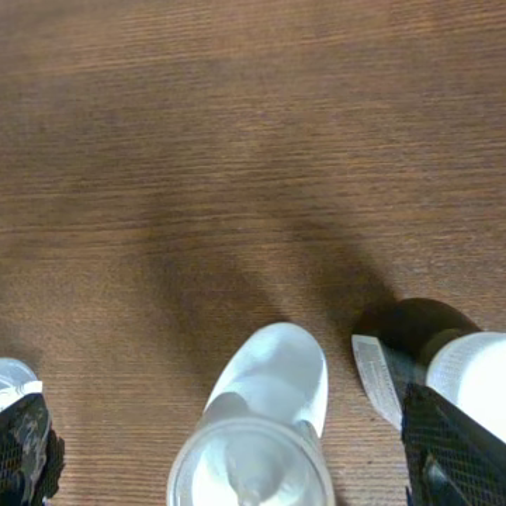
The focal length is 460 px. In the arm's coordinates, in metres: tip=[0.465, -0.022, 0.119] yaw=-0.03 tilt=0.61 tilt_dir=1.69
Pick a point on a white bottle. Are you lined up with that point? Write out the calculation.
White bottle: at (260, 413)
Spot straight below the gripper: (205, 418)
Error right in the picture ≈ 0.011 m
Error up in the picture ≈ 0.002 m
Picture right, in the arm's axes = (cos(yaw), sin(yaw)) = (cos(-0.03), sin(-0.03)) = (1.000, -0.030)
Picture up, in the arm's axes = (-sin(yaw), cos(yaw)) = (0.030, 1.000)
Move = error right · picture right + error up · picture up = 0.011 · (1.000, -0.030) + 0.002 · (0.030, 1.000) = (0.011, 0.002) m
Goal = tip + move = (0.465, -0.022) + (0.011, 0.002) = (0.476, -0.020) m
Distance to move = √(0.011² + 0.002²) = 0.011 m
Lined up (within 0.02 m)? 0.011 < 0.02, so yes
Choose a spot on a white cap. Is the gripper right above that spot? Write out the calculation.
White cap: at (499, 394)
Spot straight below the gripper: (205, 418)
Error right in the picture ≈ 0.066 m
Error up in the picture ≈ 0.004 m
Picture right, in the arm's axes = (cos(yaw), sin(yaw)) = (cos(-0.03), sin(-0.03)) = (1.000, -0.030)
Picture up, in the arm's axes = (-sin(yaw), cos(yaw)) = (0.030, 1.000)
Move = error right · picture right + error up · picture up = 0.066 · (1.000, -0.030) + 0.004 · (0.030, 1.000) = (0.066, 0.002) m
Goal = tip + move = (0.465, -0.022) + (0.066, 0.002) = (0.531, -0.020) m
Distance to move = √(0.066² + 0.002²) = 0.066 m
Lined up (within 0.02 m)? 0.066 ≥ 0.02, so no
